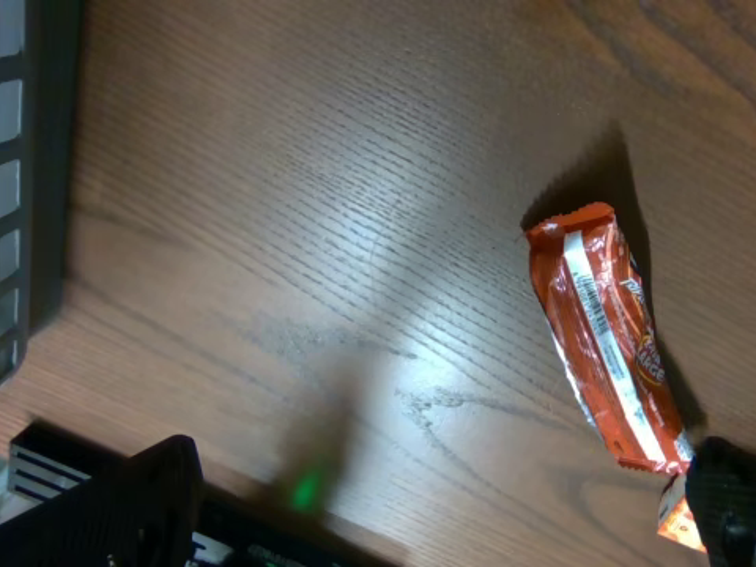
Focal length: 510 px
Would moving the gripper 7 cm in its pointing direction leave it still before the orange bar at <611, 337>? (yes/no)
yes
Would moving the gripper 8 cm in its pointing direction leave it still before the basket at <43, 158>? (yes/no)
yes
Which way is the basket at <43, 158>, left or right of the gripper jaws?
left
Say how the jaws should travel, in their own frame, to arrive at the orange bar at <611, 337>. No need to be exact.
right by 8 cm, down by 6 cm, forward by 14 cm
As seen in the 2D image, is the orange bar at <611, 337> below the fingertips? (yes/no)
no
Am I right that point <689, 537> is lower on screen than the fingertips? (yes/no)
yes
